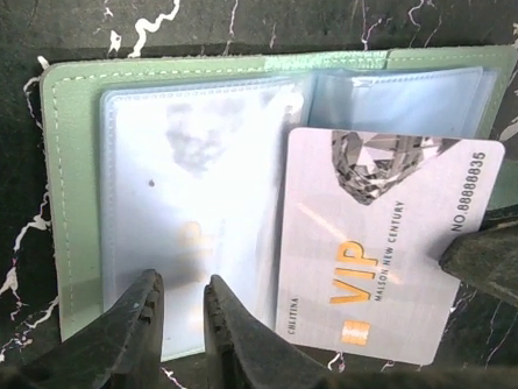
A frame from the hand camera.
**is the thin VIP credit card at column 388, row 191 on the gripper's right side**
yep

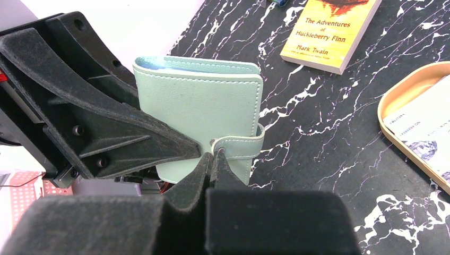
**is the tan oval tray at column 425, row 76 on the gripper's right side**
yep

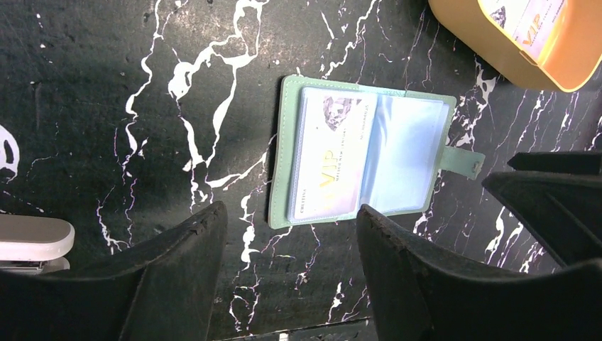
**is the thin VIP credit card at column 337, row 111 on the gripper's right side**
yep

